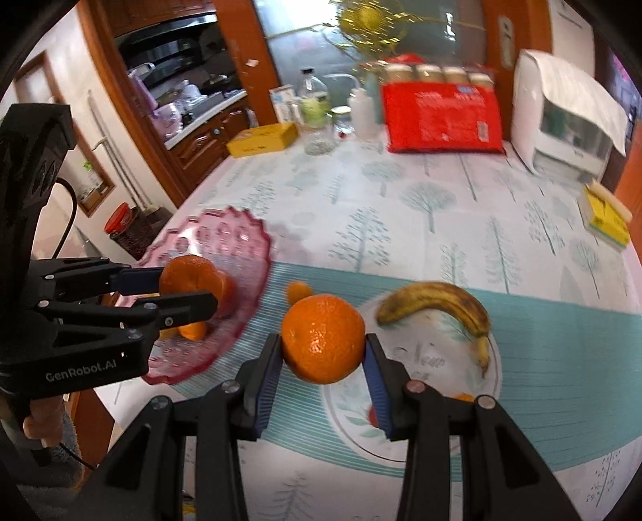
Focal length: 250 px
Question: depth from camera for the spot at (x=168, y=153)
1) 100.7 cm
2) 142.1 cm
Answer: 1

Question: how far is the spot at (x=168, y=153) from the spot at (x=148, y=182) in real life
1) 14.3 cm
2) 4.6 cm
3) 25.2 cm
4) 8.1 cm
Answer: 3

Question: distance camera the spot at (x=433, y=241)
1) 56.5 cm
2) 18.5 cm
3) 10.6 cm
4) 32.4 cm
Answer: 4

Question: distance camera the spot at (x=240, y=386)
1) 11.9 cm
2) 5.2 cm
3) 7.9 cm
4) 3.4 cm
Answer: 3

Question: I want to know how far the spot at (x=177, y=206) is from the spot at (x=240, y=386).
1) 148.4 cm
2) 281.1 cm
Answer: 1

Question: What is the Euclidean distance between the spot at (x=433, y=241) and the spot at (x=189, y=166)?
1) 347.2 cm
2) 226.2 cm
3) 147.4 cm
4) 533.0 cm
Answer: 3

